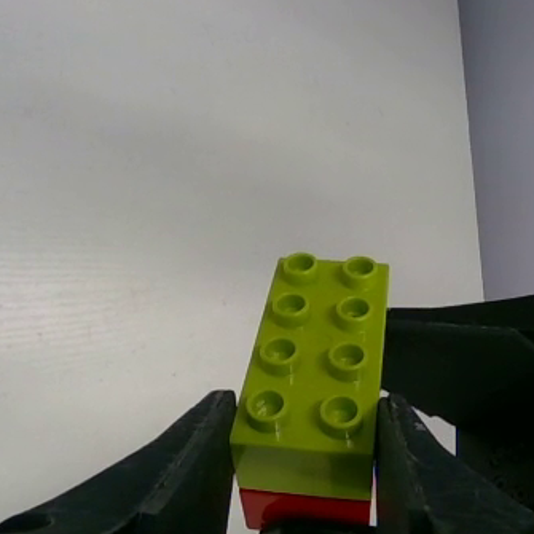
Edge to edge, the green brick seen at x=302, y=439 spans 3.0 cm.
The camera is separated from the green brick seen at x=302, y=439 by 13.1 cm.
